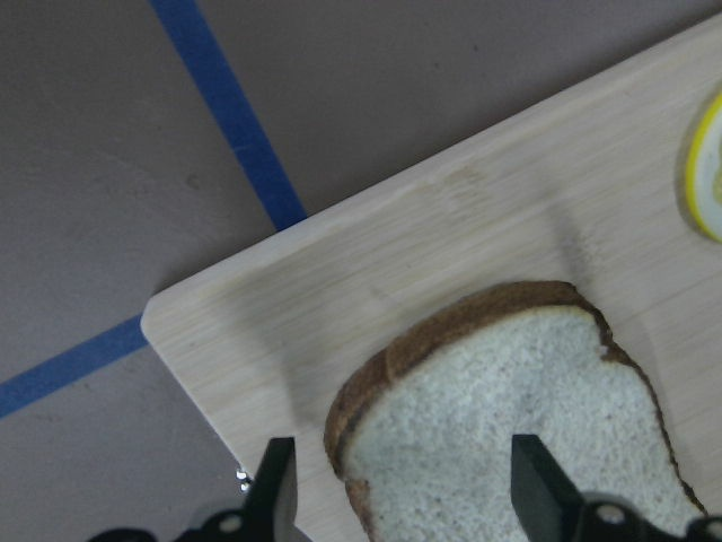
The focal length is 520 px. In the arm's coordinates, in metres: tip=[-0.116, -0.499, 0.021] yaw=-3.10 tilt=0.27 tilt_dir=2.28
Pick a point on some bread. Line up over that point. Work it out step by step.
Bread: at (520, 358)
Where the gripper would land: (401, 460)
Offset right in the picture ~ 0.035 m
Offset up in the picture ~ 0.033 m
Picture right, in the arm's axes = (cos(yaw), sin(yaw)) = (cos(-3.10), sin(-3.10)) = (-0.999, -0.042)
Picture up, in the arm's axes = (-sin(yaw), cos(yaw)) = (0.042, -0.999)
Move = offset right * picture right + offset up * picture up = 0.035 * (-0.999, -0.042) + 0.033 * (0.042, -0.999) = (-0.034, -0.034) m
Goal = tip + move = (-0.116, -0.499) + (-0.034, -0.034) = (-0.150, -0.533) m
Distance to move = sqrt((-0.034)**2 + (-0.034)**2) = 0.048 m
Lined up before moving (within 0.02 m)? 0.048 >= 0.02, so no
